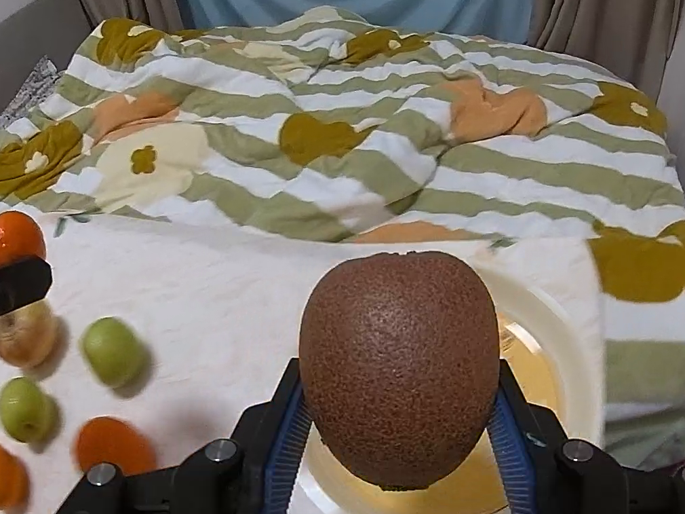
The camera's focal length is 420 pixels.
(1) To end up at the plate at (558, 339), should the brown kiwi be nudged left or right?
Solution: right
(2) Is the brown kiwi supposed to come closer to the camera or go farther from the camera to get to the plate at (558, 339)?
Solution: farther
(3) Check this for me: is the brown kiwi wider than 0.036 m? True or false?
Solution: true
